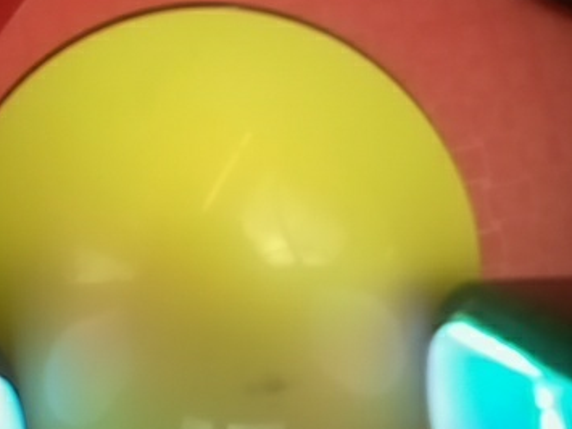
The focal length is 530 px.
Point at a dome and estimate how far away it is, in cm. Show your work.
Position in the image: (219, 236)
Edge pixels: (22, 385), (444, 145)
Apparent size = √((444 − 22)² + (385 − 145)²) = 485 px
True size ≈ 6.2 cm
Distance from the camera = focal length × true size ÷ apparent size = 530 × 6.2 ÷ 485 = 6.8 cm
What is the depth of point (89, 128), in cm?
6.6
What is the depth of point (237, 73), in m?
0.07
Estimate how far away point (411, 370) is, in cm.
6.5
